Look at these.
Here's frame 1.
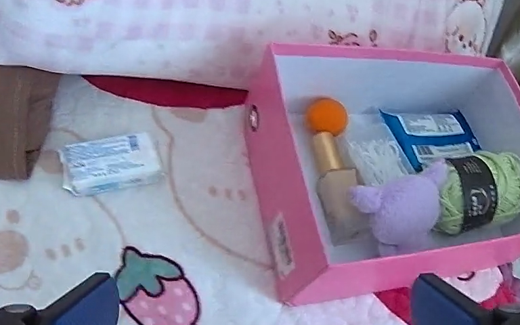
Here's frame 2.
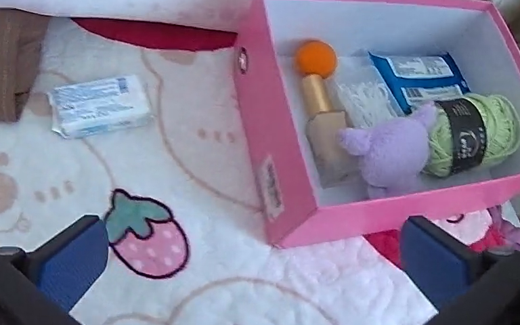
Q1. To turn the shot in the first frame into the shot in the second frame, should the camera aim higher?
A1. No

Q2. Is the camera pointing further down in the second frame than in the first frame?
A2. Yes

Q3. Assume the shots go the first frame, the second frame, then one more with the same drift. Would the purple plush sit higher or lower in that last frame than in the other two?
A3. Higher

